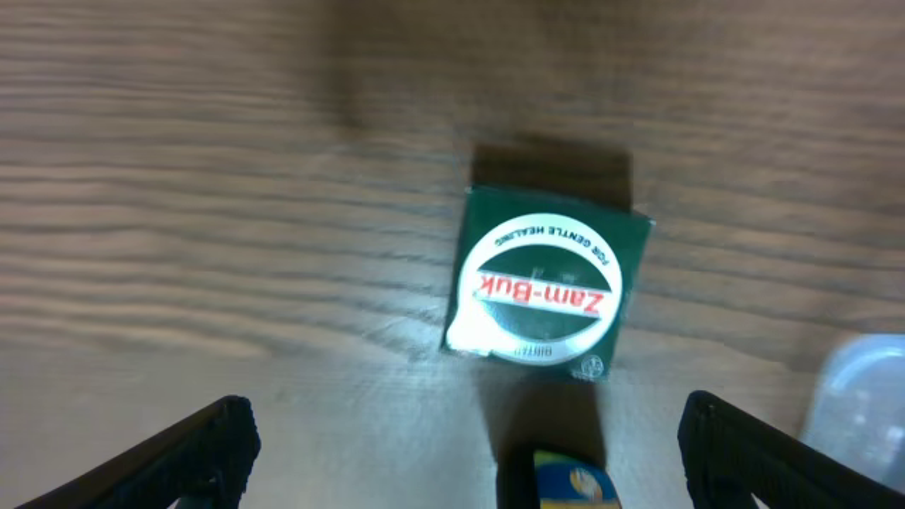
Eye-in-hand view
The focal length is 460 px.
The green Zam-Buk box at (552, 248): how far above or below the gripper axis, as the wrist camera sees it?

0.6 centimetres up.

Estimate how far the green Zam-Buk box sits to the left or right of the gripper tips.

3.3 centimetres right.

